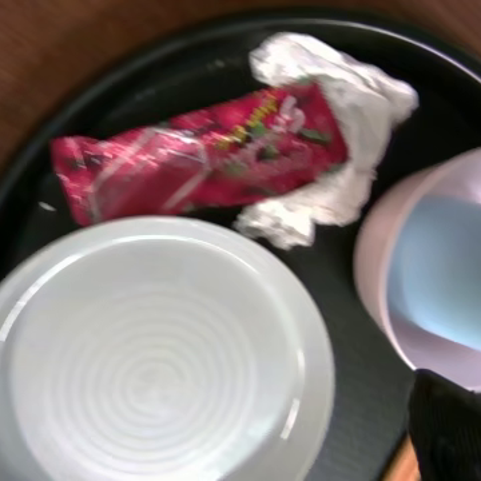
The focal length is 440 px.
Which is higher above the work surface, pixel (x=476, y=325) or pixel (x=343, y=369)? Pixel (x=476, y=325)
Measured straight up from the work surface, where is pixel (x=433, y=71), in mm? 15 mm
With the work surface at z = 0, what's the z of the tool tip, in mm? 137 mm
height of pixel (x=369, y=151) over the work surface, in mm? 25 mm
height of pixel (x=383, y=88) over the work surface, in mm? 25 mm
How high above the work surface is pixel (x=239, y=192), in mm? 28 mm
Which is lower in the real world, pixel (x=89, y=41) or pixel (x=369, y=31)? Pixel (x=89, y=41)
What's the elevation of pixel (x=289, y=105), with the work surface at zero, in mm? 18 mm
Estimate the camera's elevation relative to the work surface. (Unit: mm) 224 mm
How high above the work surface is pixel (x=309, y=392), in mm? 16 mm
